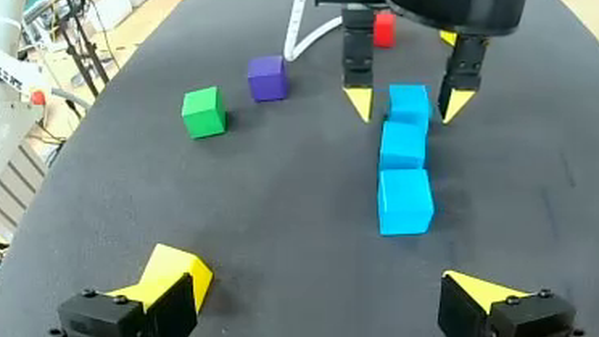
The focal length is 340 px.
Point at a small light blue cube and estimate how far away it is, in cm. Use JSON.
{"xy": [406, 200], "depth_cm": 19.4}
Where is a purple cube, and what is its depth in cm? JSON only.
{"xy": [266, 71], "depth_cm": 28.9}
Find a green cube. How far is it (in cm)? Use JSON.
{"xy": [202, 105], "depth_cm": 26.6}
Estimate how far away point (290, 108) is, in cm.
29.9
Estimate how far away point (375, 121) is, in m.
0.281
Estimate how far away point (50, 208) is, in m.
0.238
